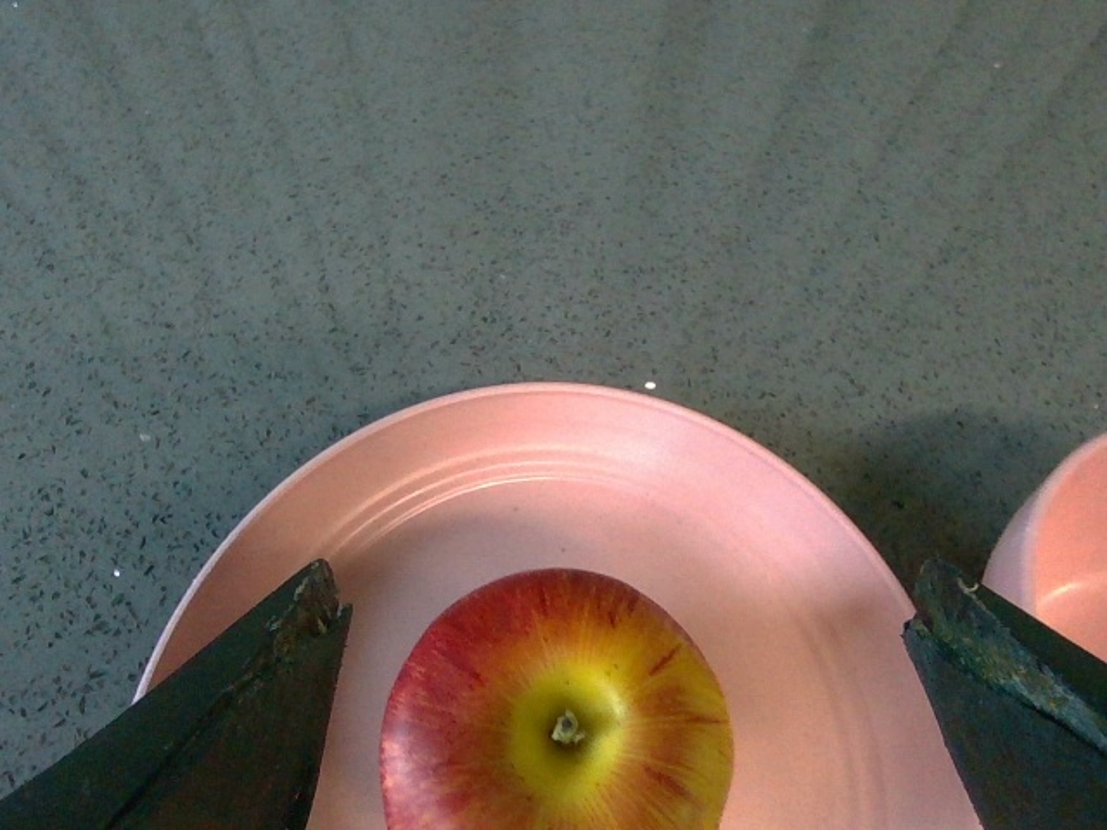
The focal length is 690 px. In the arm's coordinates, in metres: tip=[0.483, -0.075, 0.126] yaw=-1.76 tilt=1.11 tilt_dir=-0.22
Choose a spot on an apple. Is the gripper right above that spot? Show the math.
Apple: at (557, 716)
Where the gripper would land: (583, 636)
Offset right in the image ≈ -0.004 m
Offset up in the image ≈ -0.014 m
Image right, in the arm's axes = (cos(yaw), sin(yaw)) = (cos(-1.76), sin(-1.76)) = (-0.188, -0.982)
Image up, in the arm's axes = (-sin(yaw), cos(yaw)) = (0.982, -0.188)
Move = offset right × image right + offset up × image up = -0.004 × (-0.188, -0.982) + (-0.014) × (0.982, -0.188) = (-0.013, 0.007) m
Goal = tip + move = (0.483, -0.075) + (-0.013, 0.007) = (0.470, -0.068) m
Distance to move = √((-0.013)² + 0.007²) = 0.015 m
Lined up (within 0.02 m)? 0.015 < 0.02, so yes
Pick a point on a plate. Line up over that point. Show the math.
Plate: at (727, 502)
Where the gripper would land: (583, 636)
Offset right in the image ≈ 0.050 m
Offset up in the image ≈ 0.056 m
Image right, in the arm's axes = (cos(yaw), sin(yaw)) = (cos(-1.76), sin(-1.76)) = (-0.188, -0.982)
Image up, in the arm's axes = (-sin(yaw), cos(yaw)) = (0.982, -0.188)
Move = offset right × image right + offset up × image up = 0.050 × (-0.188, -0.982) + 0.056 × (0.982, -0.188) = (0.046, -0.060) m
Goal = tip + move = (0.483, -0.075) + (0.046, -0.060) = (0.529, -0.135) m
Distance to move = √(0.046² + (-0.060)²) = 0.076 m
Lined up before the move (within 0.02 m)? 0.076 ≥ 0.02, so no
